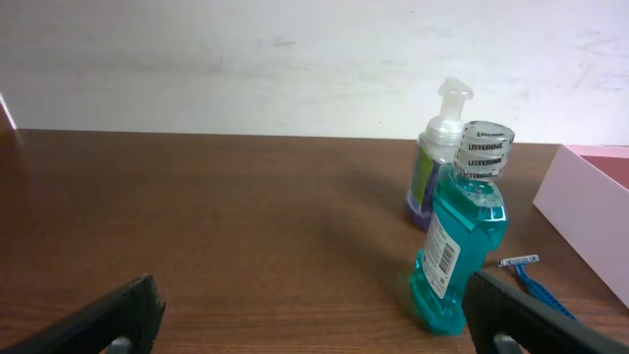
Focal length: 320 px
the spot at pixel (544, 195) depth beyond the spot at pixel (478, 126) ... 0.189 metres
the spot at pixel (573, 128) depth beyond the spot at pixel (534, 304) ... 0.557 metres
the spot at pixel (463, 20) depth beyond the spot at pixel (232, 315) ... 0.246 metres
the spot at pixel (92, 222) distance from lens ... 0.381 metres
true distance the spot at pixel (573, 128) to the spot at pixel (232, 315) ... 0.716 metres
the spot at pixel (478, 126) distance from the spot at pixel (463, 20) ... 0.385 metres
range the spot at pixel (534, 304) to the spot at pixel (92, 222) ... 0.444 metres
